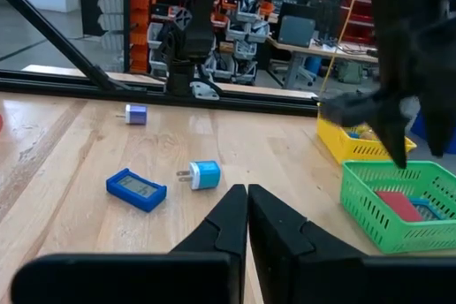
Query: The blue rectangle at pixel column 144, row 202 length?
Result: It measures roughly 6.7 centimeters.
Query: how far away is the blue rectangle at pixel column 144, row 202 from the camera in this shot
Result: Approximately 31.0 centimeters.
